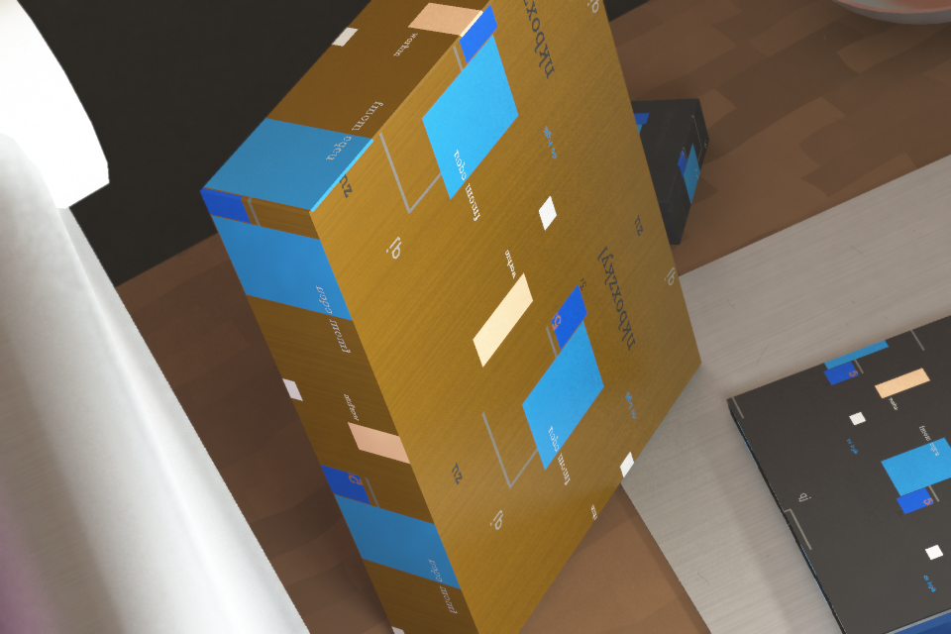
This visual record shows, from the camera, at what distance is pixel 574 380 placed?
40.83 inches

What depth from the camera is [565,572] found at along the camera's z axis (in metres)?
1.063

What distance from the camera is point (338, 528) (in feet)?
3.678

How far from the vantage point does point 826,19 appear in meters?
1.314

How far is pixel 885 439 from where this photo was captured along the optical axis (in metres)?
1.055

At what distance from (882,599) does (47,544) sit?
20.11 inches

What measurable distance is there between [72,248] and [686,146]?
59.9 cm

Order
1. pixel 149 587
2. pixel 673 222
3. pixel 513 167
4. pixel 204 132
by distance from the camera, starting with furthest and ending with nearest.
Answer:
pixel 204 132, pixel 673 222, pixel 513 167, pixel 149 587

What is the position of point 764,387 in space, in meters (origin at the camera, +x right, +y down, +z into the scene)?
(0.135, 0.033, 1.099)

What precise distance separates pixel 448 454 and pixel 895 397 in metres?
0.230

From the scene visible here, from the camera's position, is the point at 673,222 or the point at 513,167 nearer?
the point at 513,167

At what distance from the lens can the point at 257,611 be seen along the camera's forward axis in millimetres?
756

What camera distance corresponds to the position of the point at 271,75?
255.0 cm

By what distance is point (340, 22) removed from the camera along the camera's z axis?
2.591 meters

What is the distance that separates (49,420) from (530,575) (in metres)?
0.476

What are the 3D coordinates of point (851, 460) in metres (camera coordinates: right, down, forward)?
(0.168, 0.064, 1.052)

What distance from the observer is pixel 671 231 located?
1201 mm

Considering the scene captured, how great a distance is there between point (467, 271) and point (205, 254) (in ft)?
1.262

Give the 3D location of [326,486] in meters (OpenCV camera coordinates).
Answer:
(-0.072, 0.083, 1.144)

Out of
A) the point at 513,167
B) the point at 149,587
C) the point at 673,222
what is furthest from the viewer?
the point at 673,222

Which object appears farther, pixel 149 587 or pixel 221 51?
pixel 221 51

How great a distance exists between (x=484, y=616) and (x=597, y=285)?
0.503 feet
